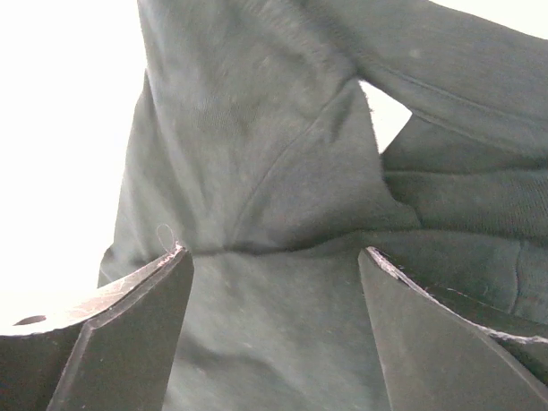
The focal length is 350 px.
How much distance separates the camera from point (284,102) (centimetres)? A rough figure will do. It's roughly 14 cm from the lens.
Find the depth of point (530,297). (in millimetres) Depth: 120 mm.
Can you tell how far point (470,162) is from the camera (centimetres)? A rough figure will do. Roughly 12 cm from the viewpoint.
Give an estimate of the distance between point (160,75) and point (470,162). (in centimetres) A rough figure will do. ~14 cm
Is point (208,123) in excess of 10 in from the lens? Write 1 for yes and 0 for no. 0
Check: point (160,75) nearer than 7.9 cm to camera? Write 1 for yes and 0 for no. 0
